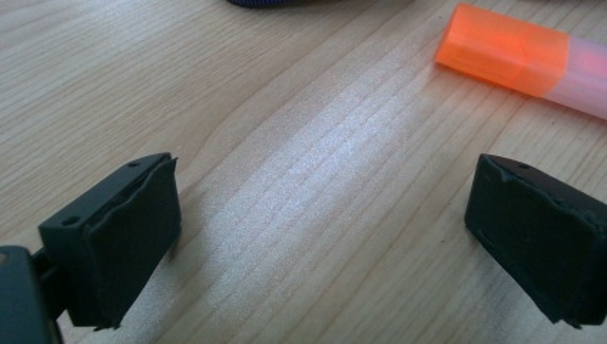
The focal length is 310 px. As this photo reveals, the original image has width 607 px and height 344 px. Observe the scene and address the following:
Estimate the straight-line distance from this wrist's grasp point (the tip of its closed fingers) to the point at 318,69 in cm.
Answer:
4.4

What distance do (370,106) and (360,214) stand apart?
0.042 meters

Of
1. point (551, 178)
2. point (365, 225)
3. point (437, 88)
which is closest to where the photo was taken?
point (551, 178)

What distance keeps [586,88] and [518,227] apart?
0.069 metres

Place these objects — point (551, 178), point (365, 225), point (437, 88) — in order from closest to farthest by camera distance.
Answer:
point (551, 178) < point (365, 225) < point (437, 88)

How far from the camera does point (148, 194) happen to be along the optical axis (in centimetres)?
7.1

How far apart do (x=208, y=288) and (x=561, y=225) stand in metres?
0.088

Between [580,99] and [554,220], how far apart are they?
71 millimetres

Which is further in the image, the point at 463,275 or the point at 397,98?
the point at 397,98

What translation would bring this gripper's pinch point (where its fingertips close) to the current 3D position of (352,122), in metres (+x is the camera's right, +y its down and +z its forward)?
(0.008, -0.020, 0.001)

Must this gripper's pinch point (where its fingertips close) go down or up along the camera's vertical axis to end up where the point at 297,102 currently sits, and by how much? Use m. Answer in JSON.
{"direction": "up", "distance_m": 0.028}

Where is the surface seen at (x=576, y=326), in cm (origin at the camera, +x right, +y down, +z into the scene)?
(5.5, 3.1, 6.2)

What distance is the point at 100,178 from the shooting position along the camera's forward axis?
0.104 m

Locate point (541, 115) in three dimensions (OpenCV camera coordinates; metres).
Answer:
(0.089, -0.021, 0.115)

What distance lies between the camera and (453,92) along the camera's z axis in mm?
118

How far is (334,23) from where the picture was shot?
0.132m

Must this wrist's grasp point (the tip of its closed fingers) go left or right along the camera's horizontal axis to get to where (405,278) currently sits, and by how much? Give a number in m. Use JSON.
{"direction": "right", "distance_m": 0.020}

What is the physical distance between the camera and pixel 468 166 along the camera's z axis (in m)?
0.106

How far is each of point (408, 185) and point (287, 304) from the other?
0.054 metres

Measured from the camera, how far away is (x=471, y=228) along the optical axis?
9.5 centimetres

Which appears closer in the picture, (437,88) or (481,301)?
(481,301)

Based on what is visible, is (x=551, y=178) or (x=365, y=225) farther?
(x=365, y=225)

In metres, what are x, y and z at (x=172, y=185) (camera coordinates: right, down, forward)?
(-0.035, 0.004, 0.083)

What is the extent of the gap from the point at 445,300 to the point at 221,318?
6.5 cm

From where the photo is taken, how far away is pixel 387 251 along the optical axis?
0.095 metres

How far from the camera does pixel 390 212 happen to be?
0.100 meters

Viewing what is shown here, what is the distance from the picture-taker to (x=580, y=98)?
10.6cm
